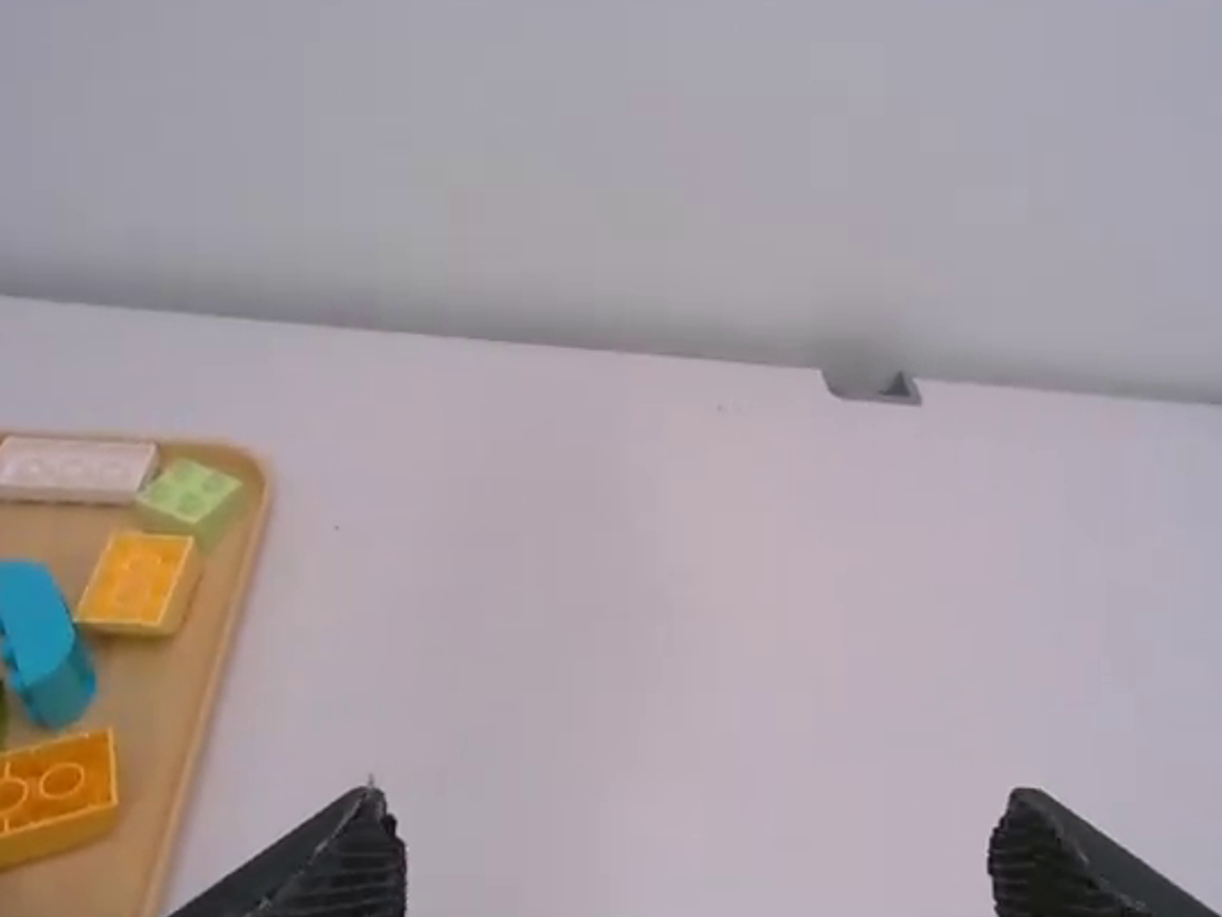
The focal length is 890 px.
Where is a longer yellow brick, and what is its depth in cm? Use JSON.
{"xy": [30, 805], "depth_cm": 29.0}
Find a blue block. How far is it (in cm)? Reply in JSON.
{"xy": [39, 642], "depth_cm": 31.6}
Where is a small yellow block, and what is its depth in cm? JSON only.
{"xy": [138, 583], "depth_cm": 35.4}
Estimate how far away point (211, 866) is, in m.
0.307
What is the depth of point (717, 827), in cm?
35.3
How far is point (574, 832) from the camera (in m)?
0.341
